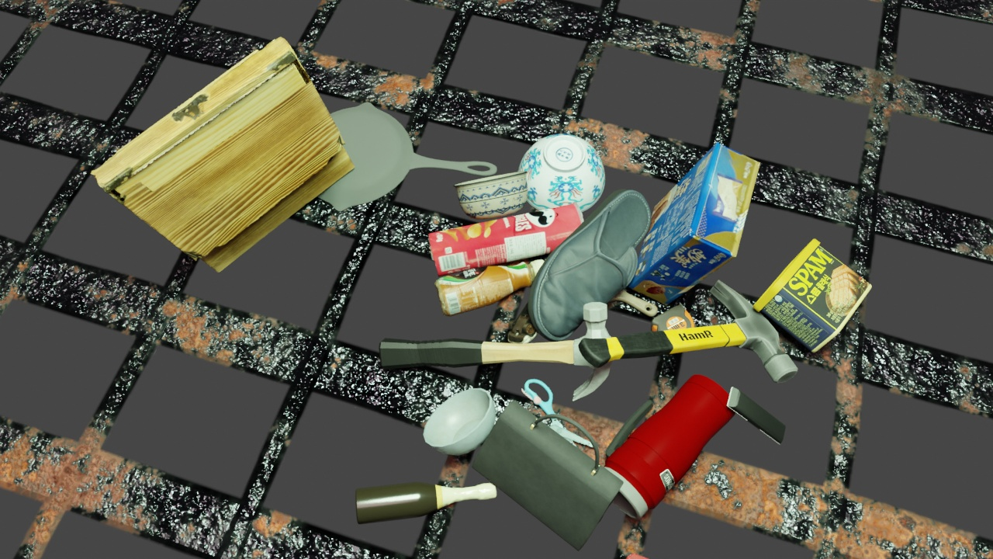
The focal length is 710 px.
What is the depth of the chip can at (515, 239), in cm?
108.3
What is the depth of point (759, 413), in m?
0.95
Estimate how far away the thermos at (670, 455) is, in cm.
95.4
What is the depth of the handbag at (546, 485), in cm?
87.9
